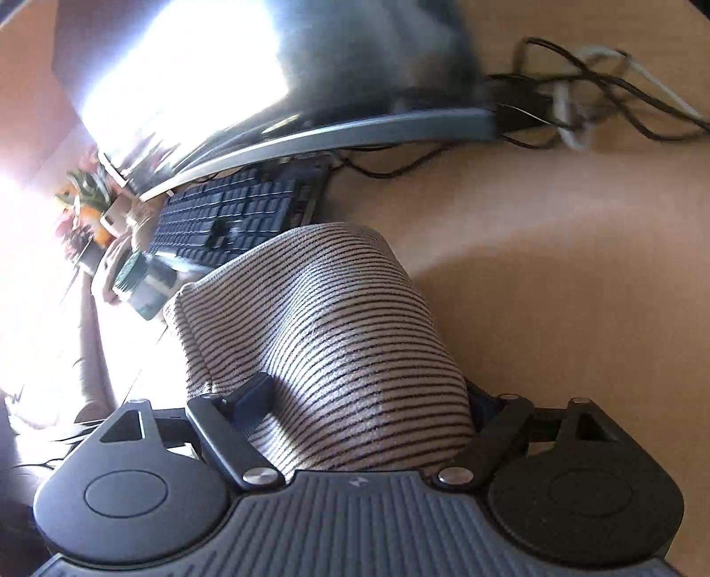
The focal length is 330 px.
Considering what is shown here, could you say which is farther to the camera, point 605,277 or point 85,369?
point 85,369

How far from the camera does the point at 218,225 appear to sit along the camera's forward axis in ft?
1.136

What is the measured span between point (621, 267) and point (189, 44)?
36.3cm

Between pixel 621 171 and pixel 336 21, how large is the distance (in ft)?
0.746

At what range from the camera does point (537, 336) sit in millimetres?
159

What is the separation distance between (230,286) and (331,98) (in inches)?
5.49

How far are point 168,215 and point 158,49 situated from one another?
301 mm

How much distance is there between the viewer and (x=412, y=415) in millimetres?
98

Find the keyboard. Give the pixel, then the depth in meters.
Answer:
[235,213], 0.330 meters

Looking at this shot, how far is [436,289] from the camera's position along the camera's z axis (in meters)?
0.211

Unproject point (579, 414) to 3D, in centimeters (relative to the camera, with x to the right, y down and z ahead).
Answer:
(6.3, 3.0, 7.4)

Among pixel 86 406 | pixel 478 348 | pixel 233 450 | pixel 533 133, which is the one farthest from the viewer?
pixel 86 406

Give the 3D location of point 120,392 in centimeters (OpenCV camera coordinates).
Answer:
(-31.4, 11.7, 36.4)

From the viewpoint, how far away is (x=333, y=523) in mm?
45

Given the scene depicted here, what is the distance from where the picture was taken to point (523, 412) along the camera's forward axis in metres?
0.082

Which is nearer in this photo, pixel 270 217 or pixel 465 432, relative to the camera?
pixel 465 432

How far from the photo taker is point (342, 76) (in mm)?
173

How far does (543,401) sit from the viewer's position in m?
0.139

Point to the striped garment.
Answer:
[337,337]
